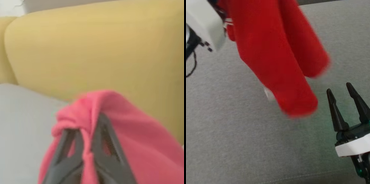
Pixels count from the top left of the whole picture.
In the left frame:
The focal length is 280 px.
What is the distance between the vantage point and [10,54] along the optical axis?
1555 millimetres

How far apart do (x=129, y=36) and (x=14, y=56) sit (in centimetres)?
89.9

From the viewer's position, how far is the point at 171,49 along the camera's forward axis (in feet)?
2.412

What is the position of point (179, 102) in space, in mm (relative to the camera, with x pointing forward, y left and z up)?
(792, -250, -32)

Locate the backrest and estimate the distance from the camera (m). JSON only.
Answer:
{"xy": [120, 52], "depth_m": 0.856}

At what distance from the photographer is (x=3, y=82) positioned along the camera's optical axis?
1.767 m

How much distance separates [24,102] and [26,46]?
0.318 metres

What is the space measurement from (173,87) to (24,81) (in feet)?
3.203

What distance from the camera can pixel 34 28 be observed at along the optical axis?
1.283 meters

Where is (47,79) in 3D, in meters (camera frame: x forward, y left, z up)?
(1.317, 0.211, 0.060)

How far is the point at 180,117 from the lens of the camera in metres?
0.811

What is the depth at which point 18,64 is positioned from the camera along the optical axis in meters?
1.528

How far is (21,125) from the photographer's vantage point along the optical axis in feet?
3.300

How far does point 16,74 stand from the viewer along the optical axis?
1.621m
